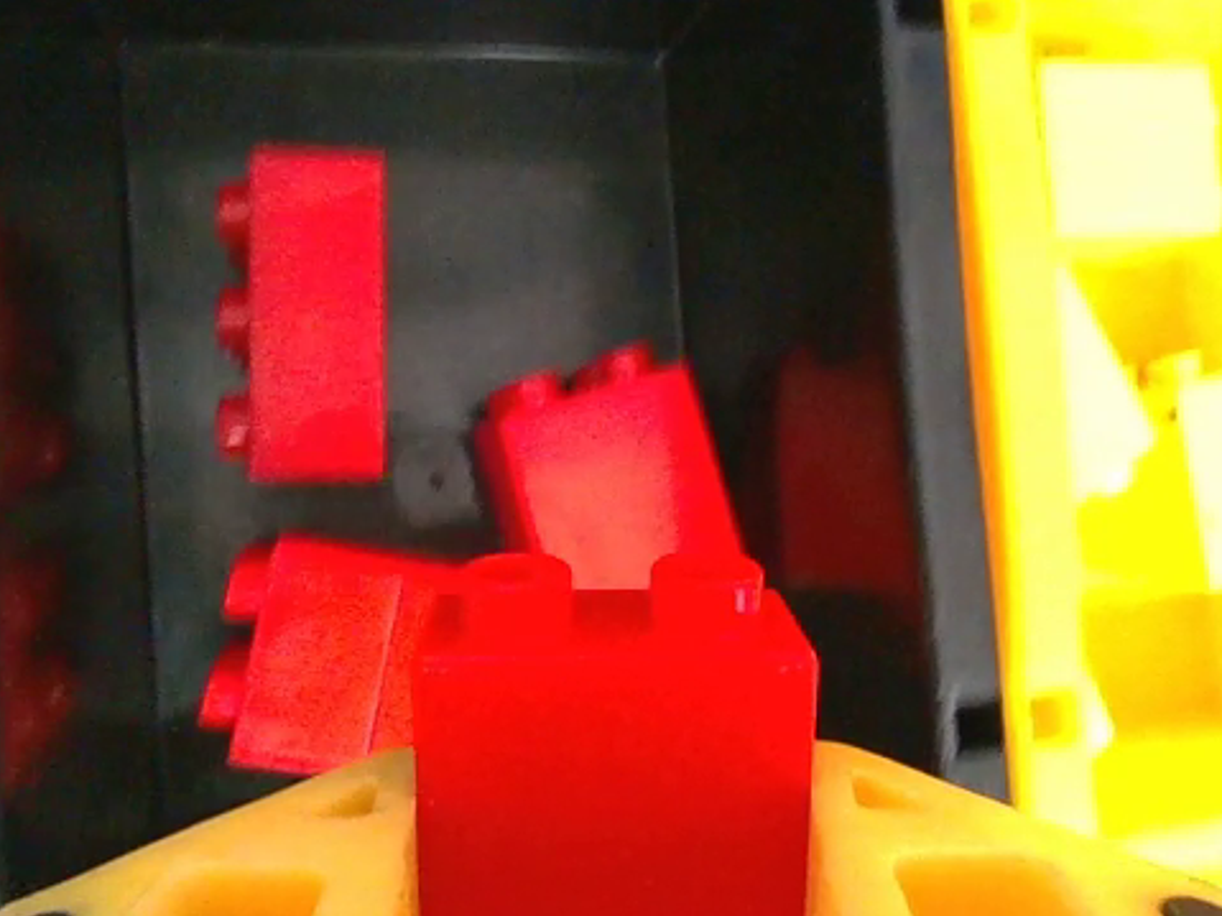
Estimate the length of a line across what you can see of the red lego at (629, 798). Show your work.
Physical size ≈ 3.0 cm
Edges: (417, 798), (807, 798)
Apparent size = 807 - 417 = 390 px
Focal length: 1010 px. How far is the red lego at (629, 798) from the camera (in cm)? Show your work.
Depth = focal length · physical size / apparent size = 1010 · 3.0 / 390 = 7.8 cm
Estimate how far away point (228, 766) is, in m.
0.17
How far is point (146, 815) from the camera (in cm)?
15.5
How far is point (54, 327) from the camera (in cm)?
12.4
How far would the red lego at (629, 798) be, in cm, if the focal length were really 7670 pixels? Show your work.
Depth = focal length · physical size / apparent size = 7670 · 3.0 / 390 = 59.0 cm
